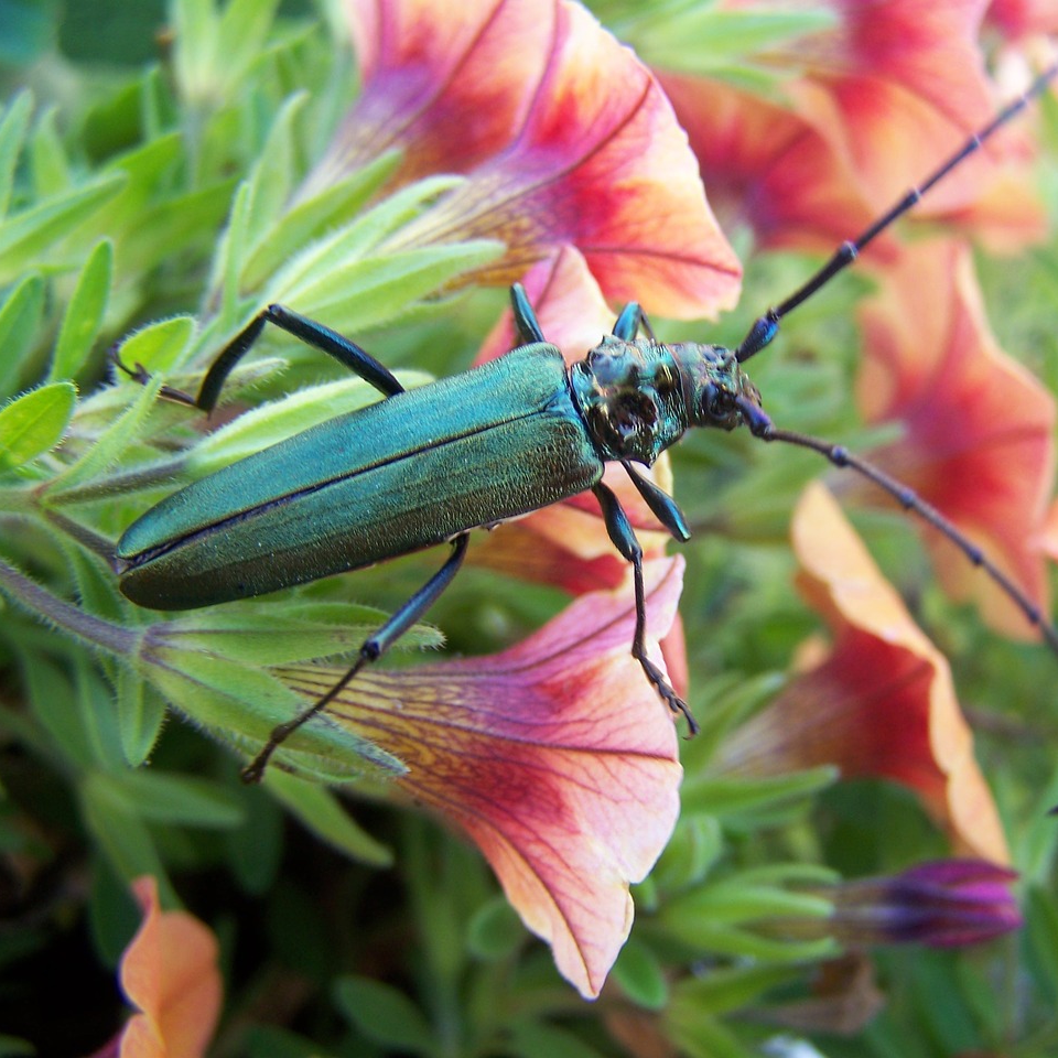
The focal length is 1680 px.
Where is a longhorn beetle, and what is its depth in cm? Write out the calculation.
Pixel: (490, 463)
Edges: (117, 548), (1055, 75)
Size in the image = √((1055 - 117)² + (548 - 75)²) = 1051 px
Real size ≈ 5.7 cm
Distance = focal length · real size / size in the image = 1680 · 5.7 / 1051 = 9.1 cm
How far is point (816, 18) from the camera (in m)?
0.107
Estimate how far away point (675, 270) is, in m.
0.092
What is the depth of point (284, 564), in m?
0.086
